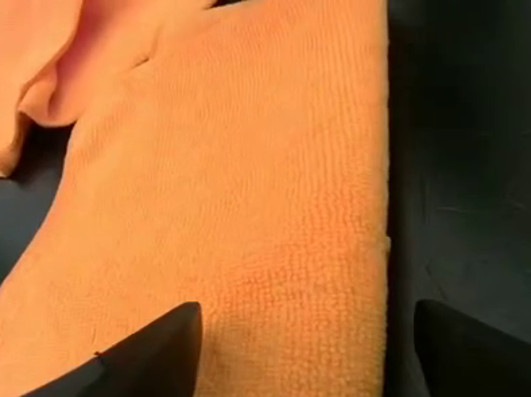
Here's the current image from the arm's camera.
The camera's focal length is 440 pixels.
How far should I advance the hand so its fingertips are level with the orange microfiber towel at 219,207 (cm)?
5.3 cm
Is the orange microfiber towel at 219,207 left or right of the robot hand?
left
